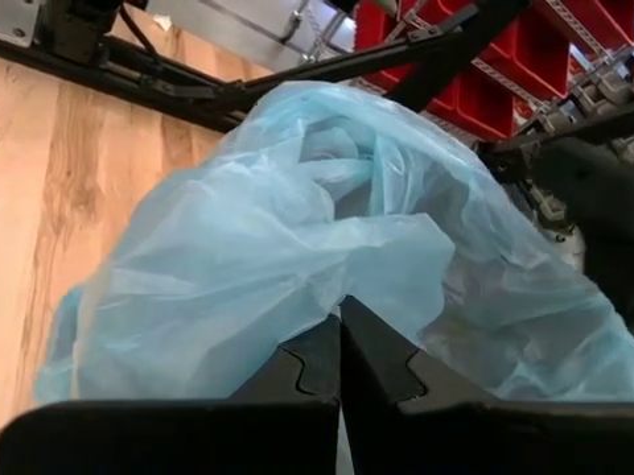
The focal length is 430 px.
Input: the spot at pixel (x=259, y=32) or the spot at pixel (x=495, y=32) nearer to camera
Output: The spot at pixel (x=495, y=32) is nearer the lens.
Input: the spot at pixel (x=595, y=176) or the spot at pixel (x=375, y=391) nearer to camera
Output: The spot at pixel (x=375, y=391) is nearer the lens.
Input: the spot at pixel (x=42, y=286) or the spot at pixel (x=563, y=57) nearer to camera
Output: The spot at pixel (x=42, y=286) is nearer the lens.
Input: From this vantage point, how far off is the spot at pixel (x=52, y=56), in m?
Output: 0.390 m, roughly.
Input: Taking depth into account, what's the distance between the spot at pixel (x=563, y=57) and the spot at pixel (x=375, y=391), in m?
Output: Best guess: 2.751 m.
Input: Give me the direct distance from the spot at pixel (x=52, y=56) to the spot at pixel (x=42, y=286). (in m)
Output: I get 0.232 m.
